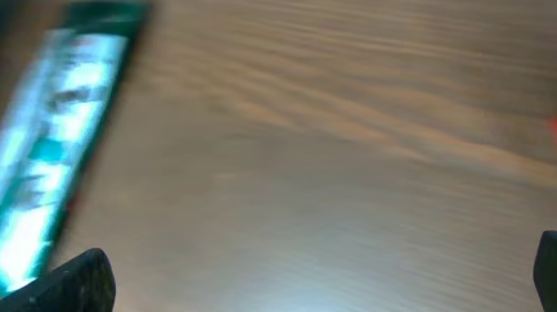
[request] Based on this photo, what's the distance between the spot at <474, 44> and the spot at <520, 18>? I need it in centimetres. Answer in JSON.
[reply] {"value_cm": 3.7}
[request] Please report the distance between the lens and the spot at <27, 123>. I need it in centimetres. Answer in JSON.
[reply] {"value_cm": 44.4}
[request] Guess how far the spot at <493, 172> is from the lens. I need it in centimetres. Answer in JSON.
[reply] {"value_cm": 27.2}
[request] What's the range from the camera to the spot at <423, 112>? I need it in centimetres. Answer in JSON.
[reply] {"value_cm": 30.0}
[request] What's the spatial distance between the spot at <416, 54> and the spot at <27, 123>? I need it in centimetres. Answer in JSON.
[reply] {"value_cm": 38.7}
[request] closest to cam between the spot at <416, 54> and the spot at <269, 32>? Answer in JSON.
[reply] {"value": "spot at <416, 54>"}
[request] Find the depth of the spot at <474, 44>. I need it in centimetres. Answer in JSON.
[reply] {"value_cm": 29.3}
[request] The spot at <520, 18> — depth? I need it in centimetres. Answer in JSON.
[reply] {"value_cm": 28.3}
